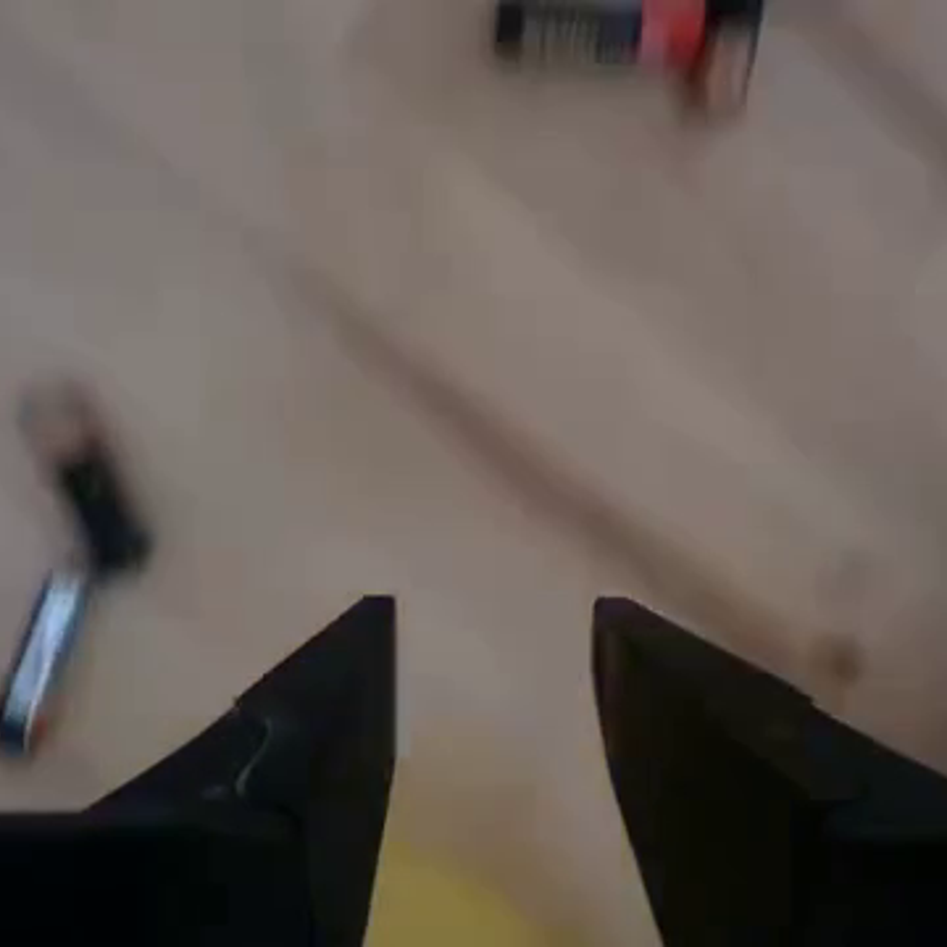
If I wanted my jaws lined up with the silver battery, how far would I slide sideways in millimeters?
Answer: Maybe 102 millimeters left.
The silver battery: still ahead of the fingertips after they advance 200 millimeters in the direction they face? Write 1 for yes and 0 for no.
Answer: 0
